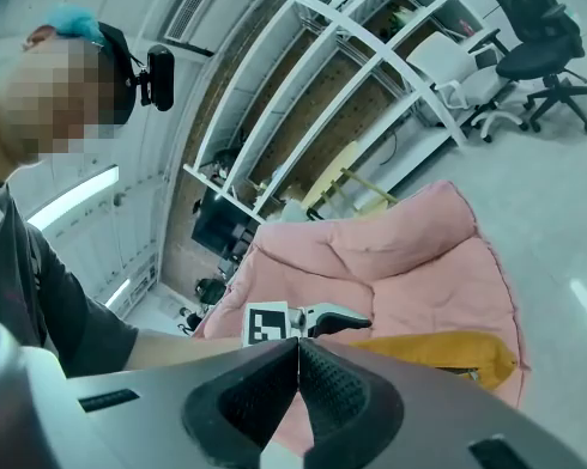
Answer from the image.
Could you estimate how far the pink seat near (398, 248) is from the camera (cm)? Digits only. 44
